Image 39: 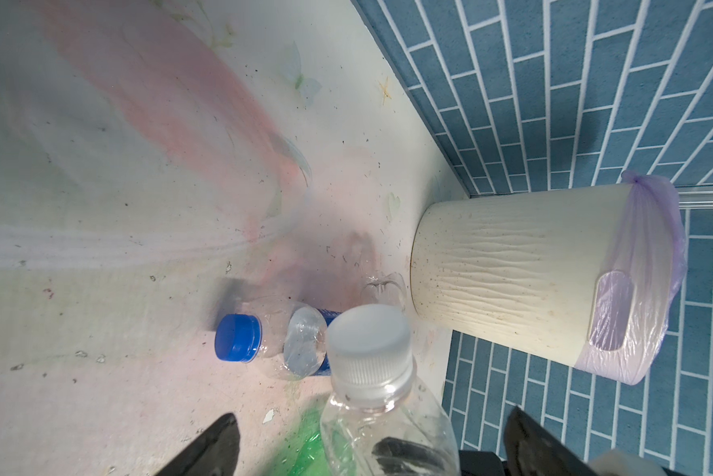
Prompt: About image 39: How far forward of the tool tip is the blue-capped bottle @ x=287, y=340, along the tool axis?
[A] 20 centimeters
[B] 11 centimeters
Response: B

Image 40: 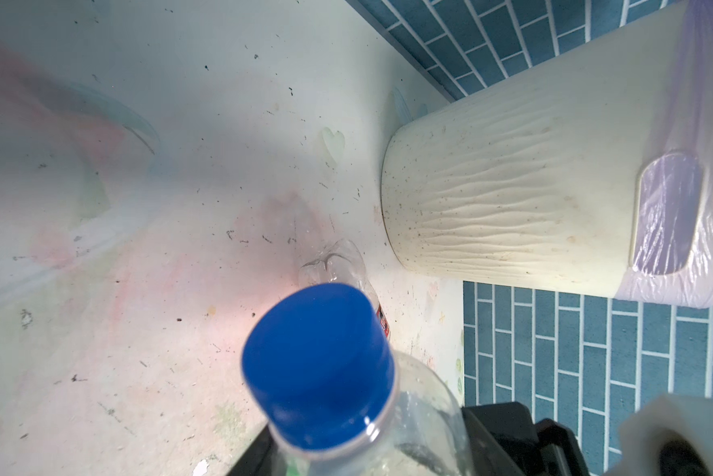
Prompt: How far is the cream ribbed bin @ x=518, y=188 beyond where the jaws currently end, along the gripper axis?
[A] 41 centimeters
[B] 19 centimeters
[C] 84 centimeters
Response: B

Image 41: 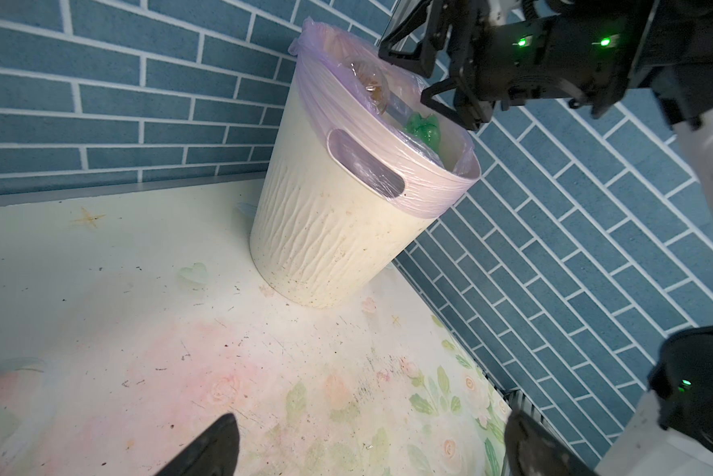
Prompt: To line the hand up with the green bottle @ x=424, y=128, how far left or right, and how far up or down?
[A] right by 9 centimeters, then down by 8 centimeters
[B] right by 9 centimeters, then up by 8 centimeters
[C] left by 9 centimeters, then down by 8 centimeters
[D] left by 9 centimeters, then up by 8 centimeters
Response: B

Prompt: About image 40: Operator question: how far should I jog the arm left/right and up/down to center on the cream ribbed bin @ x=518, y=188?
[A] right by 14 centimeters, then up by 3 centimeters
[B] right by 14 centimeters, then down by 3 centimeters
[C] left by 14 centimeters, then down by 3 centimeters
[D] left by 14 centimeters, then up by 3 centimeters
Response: A

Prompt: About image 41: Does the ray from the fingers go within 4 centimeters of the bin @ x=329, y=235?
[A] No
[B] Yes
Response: A

